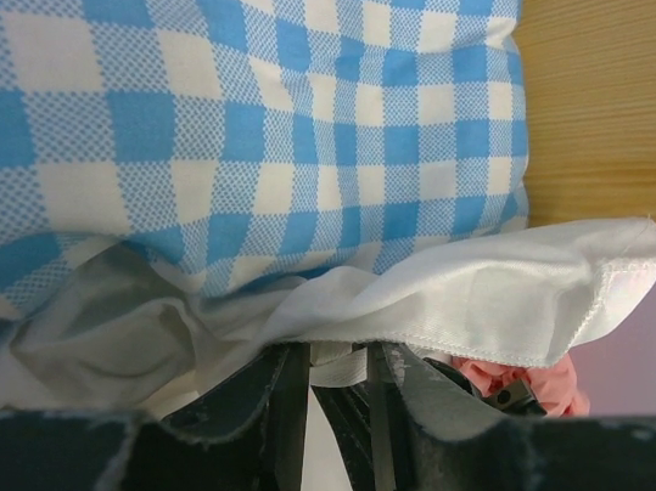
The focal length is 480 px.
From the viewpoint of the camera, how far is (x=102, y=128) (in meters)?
0.066

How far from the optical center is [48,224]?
0.063 metres

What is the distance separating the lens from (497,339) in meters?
0.127

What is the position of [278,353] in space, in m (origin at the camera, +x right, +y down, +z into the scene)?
(-0.011, 0.025, 0.108)

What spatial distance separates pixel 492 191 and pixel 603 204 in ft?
0.139

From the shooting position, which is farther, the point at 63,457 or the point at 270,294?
the point at 270,294

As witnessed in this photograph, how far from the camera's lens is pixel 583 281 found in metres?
0.122

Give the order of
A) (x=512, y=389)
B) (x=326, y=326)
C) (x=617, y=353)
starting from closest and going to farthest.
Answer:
(x=326, y=326), (x=512, y=389), (x=617, y=353)

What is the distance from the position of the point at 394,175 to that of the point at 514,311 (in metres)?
0.049

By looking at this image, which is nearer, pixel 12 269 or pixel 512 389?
pixel 12 269

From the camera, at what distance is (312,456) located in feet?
0.977

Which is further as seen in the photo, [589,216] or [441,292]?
[589,216]

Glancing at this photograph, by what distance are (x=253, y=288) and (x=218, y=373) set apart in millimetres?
24

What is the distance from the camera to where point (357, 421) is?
0.157 metres

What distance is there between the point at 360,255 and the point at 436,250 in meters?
0.020

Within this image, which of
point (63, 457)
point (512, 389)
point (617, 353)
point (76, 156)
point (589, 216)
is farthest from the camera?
point (617, 353)

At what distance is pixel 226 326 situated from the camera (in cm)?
11.4

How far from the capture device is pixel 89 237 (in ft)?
0.247

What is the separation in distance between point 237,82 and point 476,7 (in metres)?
0.080

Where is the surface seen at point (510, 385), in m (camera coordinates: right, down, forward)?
(0.075, 0.058, 0.190)

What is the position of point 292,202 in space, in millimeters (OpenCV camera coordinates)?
(-7, -9, 101)

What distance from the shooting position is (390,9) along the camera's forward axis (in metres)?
0.123
